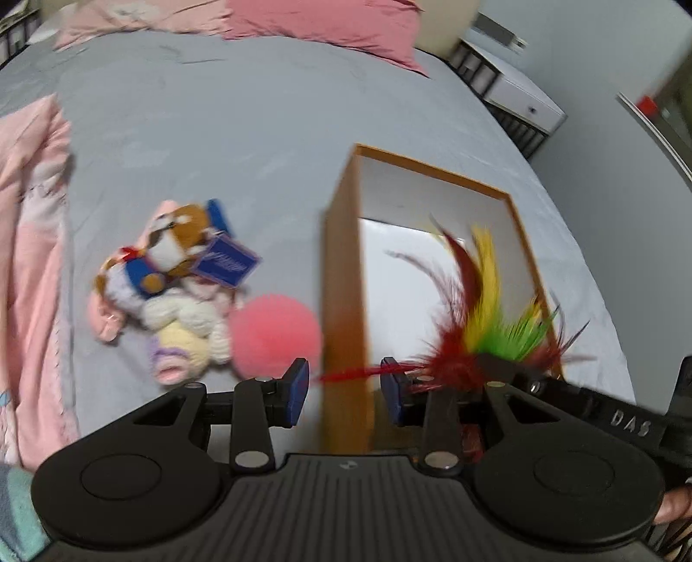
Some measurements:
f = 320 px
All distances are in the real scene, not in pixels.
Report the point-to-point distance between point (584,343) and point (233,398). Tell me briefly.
Just about 23.4 inches.
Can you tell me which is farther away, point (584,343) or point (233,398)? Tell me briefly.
That would be point (584,343).
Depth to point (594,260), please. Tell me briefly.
It's about 43.5 inches away.
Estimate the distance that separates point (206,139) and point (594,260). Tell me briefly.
The distance is about 58.1 inches.
